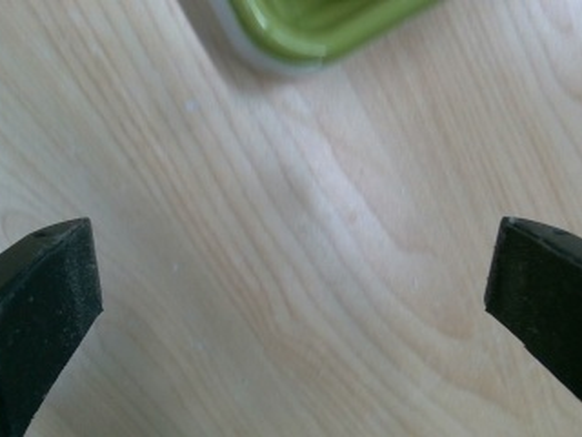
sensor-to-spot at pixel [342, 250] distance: 16.0 cm
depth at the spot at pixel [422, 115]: 15.8 cm
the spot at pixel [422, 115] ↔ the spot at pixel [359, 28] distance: 5.9 cm
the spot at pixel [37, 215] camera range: 13.3 cm
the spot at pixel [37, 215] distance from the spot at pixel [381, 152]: 12.8 cm
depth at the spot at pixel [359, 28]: 11.1 cm
